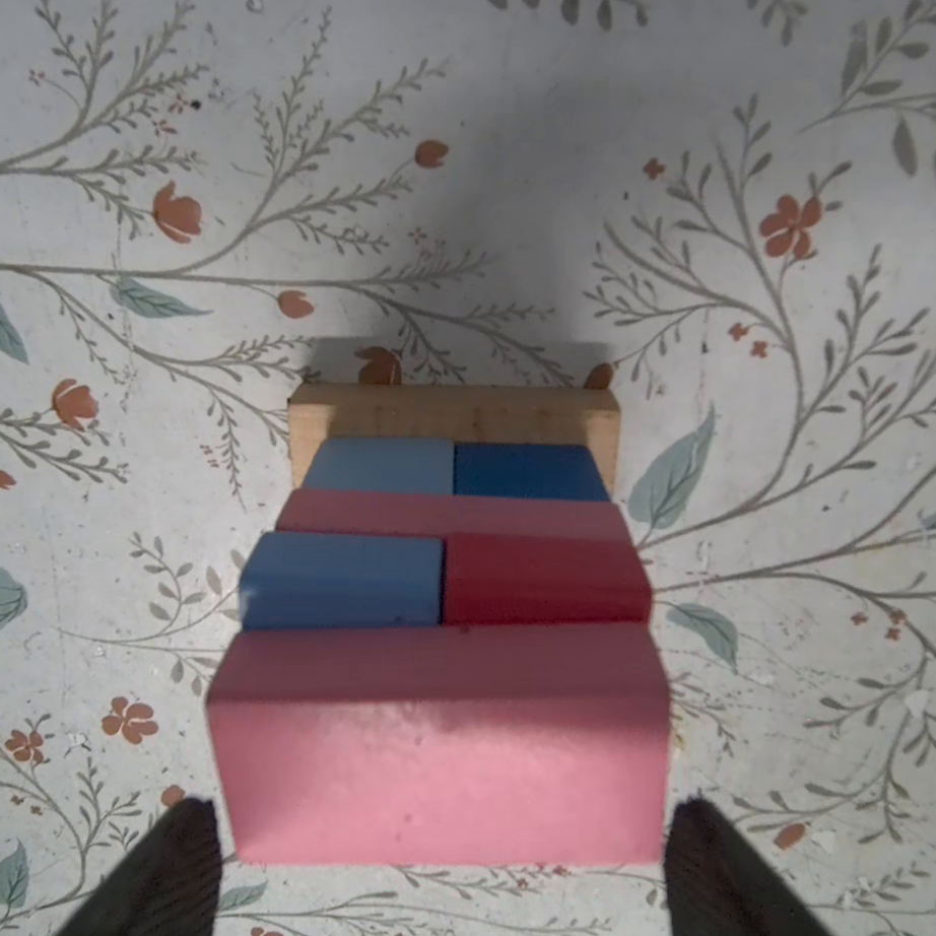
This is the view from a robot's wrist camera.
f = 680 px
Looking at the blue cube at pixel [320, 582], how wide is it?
1.5 cm

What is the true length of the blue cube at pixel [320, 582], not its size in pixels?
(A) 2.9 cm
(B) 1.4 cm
A

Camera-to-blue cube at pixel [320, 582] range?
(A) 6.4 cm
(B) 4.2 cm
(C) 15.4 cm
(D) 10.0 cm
D

